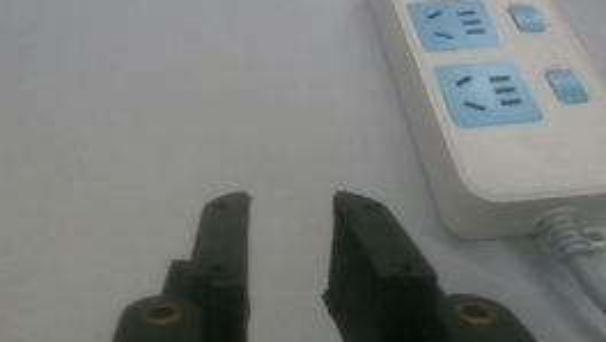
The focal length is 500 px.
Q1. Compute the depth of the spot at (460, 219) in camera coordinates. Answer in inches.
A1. 7.6 in.

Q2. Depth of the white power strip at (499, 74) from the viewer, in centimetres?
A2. 21.3 cm.

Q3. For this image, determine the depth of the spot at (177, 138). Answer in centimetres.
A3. 22.5 cm.

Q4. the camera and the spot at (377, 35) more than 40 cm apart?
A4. No.

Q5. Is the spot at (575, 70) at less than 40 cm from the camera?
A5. Yes.

